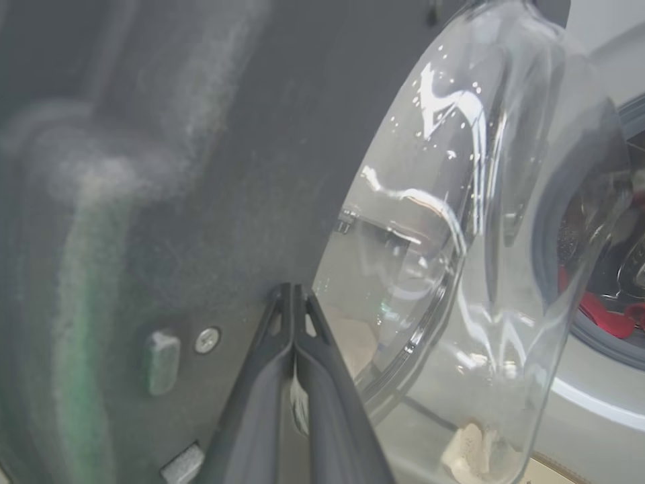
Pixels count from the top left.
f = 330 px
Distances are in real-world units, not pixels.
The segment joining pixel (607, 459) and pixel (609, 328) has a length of 7.0 inches.
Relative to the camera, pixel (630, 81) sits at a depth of 12.2 inches.
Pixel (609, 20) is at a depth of 11.6 inches.
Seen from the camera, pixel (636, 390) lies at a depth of 15.5 inches.
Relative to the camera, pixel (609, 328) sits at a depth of 15.6 inches.
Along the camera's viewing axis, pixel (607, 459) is 16.8 inches out.
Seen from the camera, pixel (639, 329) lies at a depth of 14.9 inches.
